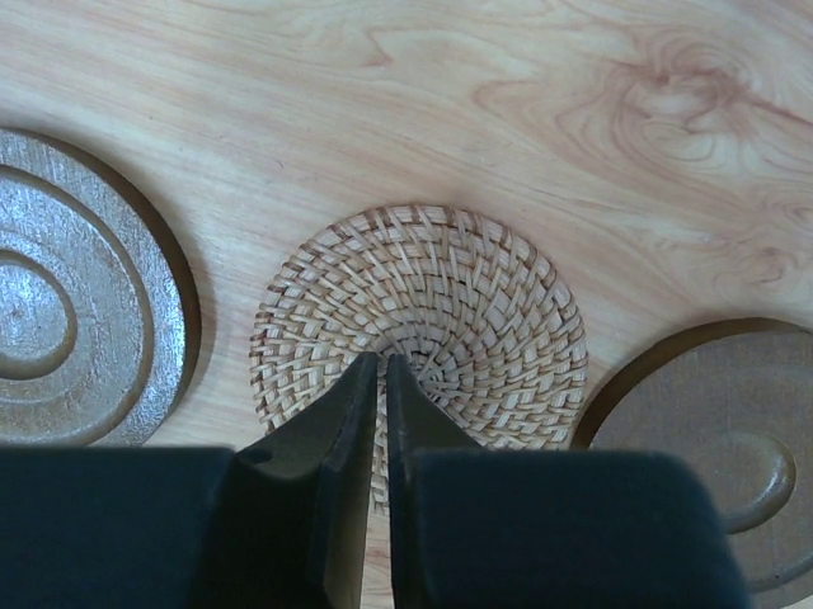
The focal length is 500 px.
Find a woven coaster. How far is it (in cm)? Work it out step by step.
Location: (432, 292)
Edge pixels: (259, 311), (584, 335)
Size in pixels = √((584 - 259)² + (335 - 311)²) = 326 px
Real size ≈ 10.2 cm
Distance from the camera = focal length · real size / size in pixels = 500 · 10.2 / 326 = 15.6 cm
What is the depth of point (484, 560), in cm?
2.9
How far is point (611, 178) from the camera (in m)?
0.144
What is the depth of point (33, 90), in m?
0.137
